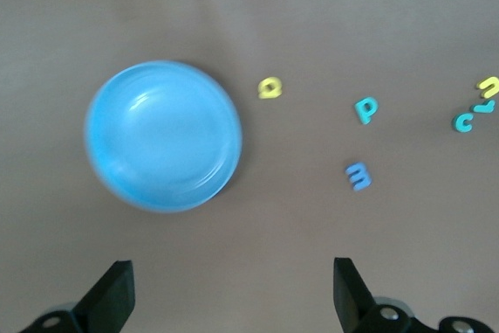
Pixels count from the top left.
### Identify whether the blue plate at (163, 134) is left or right of the gripper in the image.
Left

### In the direction the gripper is pointing, how far off is the blue plate at (163, 134), in cm?
29.3 centimetres

### How far should the fingers shift up or down, in the wrist frame, to be in line with the blue plate at (163, 134), in cm?
Up by 4.1 centimetres

